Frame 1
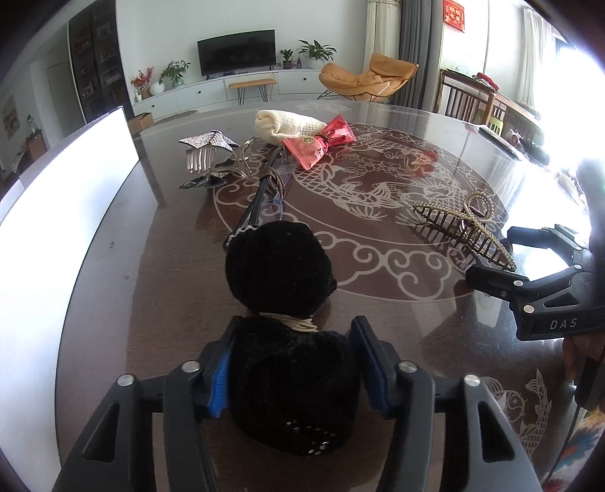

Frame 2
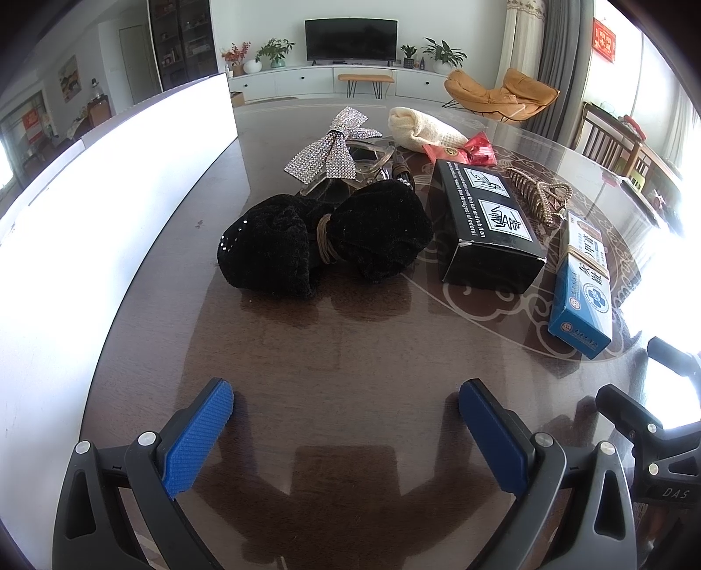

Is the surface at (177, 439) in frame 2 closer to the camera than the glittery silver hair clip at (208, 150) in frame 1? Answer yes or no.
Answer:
Yes
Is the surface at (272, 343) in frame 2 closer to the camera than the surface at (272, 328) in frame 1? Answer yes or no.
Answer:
No
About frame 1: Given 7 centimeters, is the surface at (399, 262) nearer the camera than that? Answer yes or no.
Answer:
No
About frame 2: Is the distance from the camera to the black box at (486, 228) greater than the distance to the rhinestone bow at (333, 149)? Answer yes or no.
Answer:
No
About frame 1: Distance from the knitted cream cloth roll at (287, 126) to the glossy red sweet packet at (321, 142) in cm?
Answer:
About 4.8 centimeters
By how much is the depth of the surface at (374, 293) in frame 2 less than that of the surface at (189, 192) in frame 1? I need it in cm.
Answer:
7.1 centimeters
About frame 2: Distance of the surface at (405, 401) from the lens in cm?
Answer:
About 11.2 centimeters
